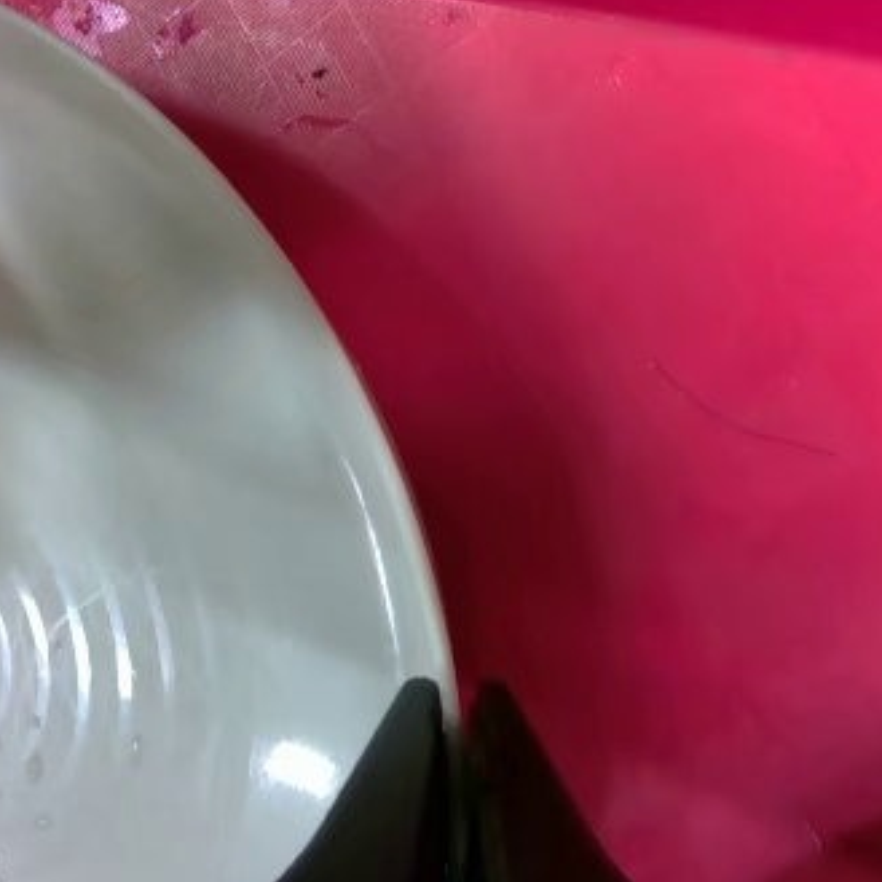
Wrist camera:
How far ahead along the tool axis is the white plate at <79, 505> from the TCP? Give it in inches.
1.2
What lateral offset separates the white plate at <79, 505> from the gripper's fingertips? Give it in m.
0.052 left
